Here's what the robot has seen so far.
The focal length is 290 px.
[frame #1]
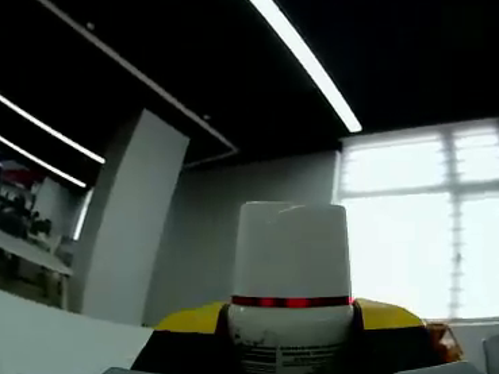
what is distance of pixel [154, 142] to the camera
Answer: About 3.01 metres.
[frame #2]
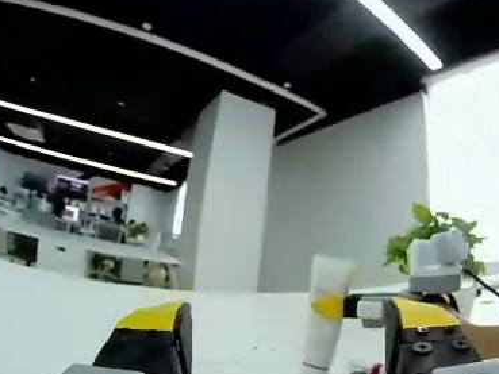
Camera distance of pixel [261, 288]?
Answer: About 3.66 metres.
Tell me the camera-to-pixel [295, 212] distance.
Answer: About 3.45 metres.
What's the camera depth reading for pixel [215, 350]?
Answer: About 0.43 metres.
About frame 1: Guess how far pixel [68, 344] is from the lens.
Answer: About 0.52 metres.
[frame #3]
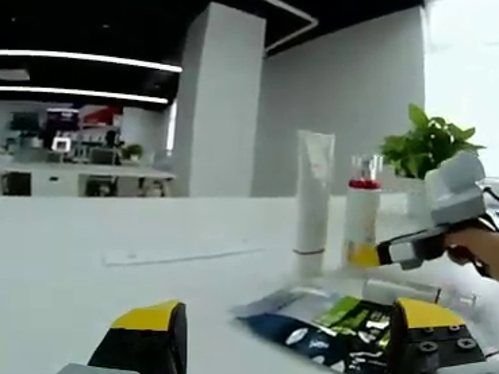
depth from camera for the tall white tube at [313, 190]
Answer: About 0.34 metres.
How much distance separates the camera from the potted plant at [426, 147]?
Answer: About 0.73 metres.
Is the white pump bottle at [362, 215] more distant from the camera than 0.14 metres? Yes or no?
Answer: Yes.
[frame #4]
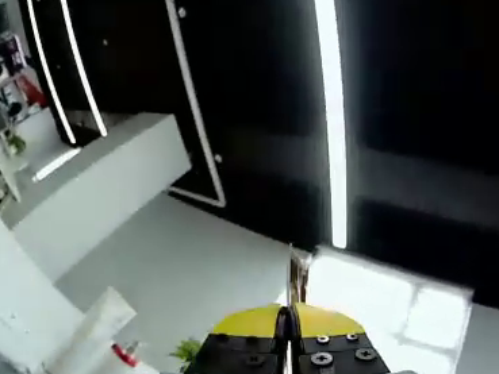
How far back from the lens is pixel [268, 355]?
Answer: About 0.07 metres.
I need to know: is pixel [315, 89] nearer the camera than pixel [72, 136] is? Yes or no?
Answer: Yes.
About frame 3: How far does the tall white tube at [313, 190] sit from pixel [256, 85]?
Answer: About 2.91 metres.
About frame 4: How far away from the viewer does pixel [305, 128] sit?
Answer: About 2.27 metres.
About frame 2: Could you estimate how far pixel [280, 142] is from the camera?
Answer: About 4.01 metres.
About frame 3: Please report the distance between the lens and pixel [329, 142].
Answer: About 0.35 metres.
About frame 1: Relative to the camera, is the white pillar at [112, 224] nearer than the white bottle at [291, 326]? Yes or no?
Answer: No.
